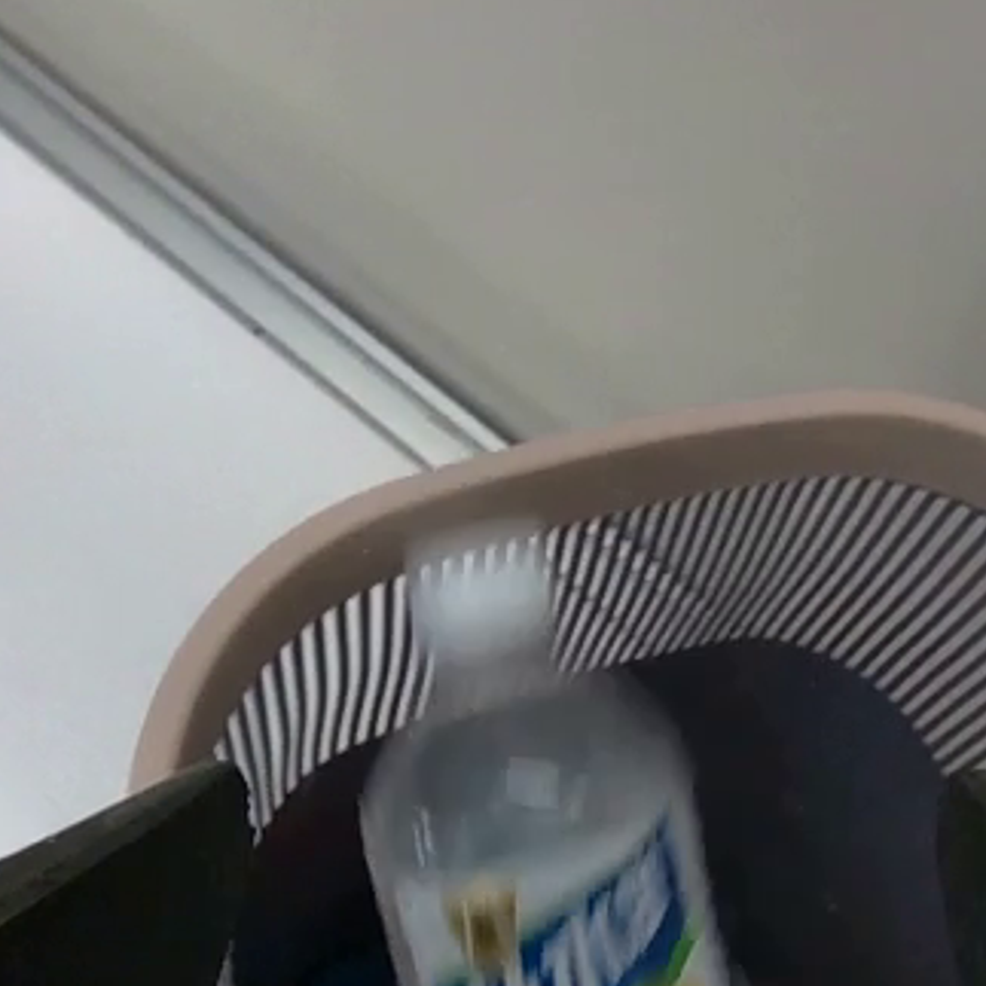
<question>Where should a robot be, left or right of the bin @ (x=889, y=563), to pull it away from the side edge of the picture it's nearest?</question>
<answer>left</answer>
<question>Which side of centre would the bin @ (x=889, y=563) appear on in a copy of this photo wrongly mirrored left-to-right once, left or right?</question>
<answer>left</answer>
